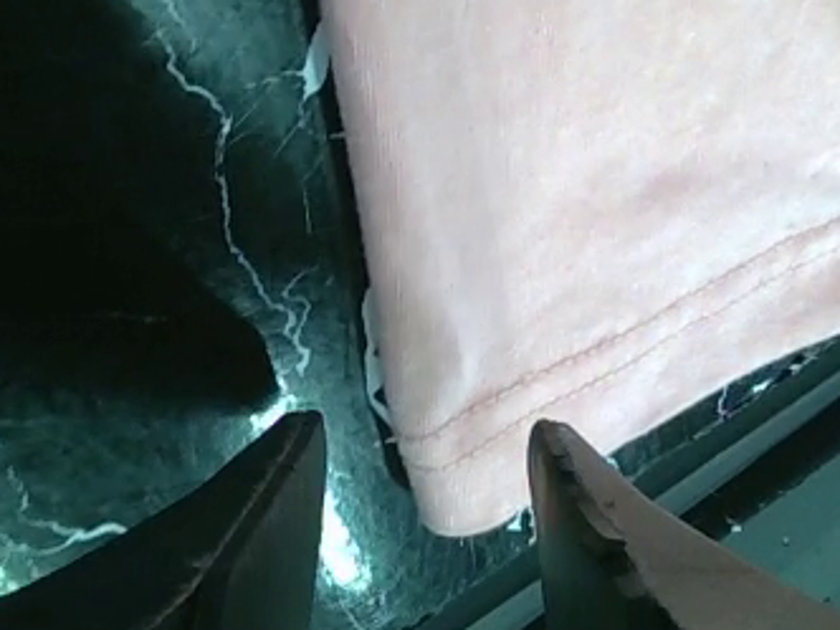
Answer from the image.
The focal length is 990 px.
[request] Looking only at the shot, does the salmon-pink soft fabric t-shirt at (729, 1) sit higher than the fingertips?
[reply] yes
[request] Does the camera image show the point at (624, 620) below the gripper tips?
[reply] yes
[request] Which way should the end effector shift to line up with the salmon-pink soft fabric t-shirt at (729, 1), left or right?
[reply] right
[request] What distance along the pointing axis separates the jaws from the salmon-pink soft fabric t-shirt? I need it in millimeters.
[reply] 60
